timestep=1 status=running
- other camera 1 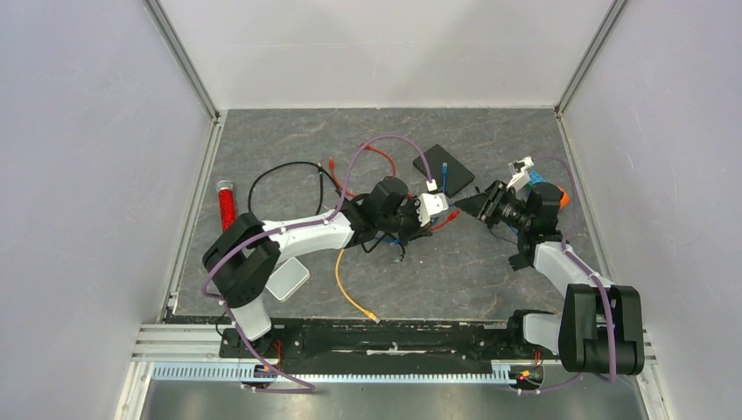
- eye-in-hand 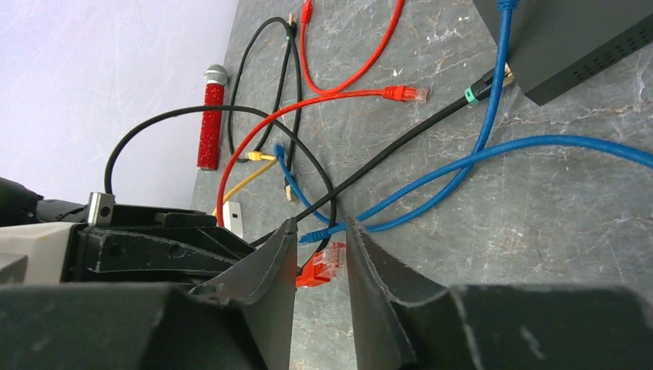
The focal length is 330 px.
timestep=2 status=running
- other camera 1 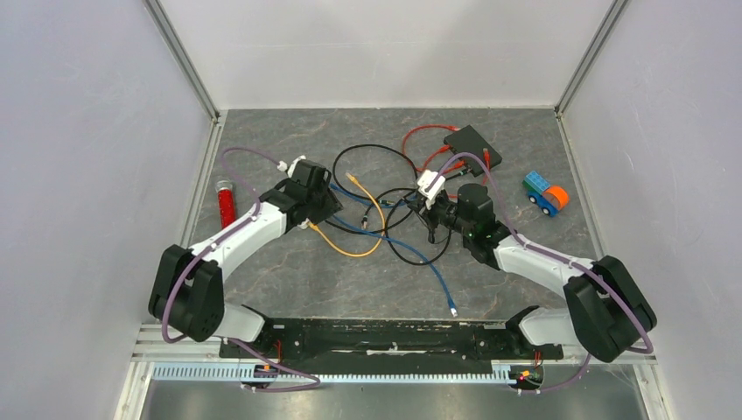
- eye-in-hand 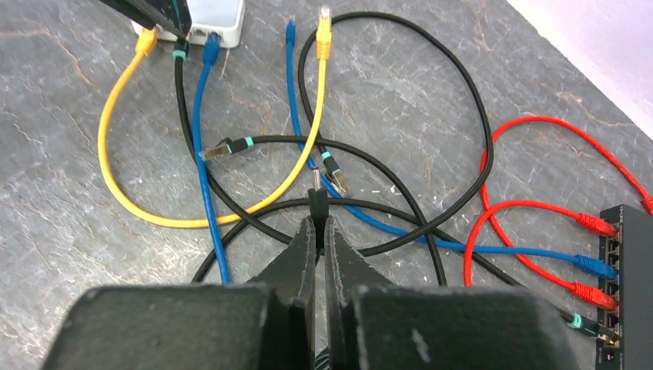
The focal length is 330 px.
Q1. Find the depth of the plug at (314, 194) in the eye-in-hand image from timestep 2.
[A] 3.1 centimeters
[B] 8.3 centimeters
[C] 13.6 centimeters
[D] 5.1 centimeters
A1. [C]

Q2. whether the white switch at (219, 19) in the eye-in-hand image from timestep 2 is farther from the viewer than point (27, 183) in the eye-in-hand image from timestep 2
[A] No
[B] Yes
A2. [B]

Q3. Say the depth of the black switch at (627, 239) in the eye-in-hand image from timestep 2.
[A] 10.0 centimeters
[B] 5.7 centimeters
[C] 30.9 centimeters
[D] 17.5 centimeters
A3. [C]

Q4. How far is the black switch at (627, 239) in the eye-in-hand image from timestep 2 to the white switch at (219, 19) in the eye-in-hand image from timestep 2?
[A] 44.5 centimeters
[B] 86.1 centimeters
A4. [A]

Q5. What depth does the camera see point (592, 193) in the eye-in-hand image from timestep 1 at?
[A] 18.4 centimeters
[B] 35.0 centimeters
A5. [A]

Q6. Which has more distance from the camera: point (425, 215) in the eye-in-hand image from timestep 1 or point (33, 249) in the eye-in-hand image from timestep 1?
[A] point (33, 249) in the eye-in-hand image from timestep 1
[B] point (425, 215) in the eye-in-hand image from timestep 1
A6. [B]

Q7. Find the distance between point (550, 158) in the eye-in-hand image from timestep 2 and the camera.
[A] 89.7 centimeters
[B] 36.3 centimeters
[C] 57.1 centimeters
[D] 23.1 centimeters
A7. [B]

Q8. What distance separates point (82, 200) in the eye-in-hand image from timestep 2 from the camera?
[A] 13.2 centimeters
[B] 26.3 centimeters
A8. [B]

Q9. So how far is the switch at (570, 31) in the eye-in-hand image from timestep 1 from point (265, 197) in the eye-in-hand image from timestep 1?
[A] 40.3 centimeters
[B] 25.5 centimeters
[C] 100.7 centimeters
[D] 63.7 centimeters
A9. [A]

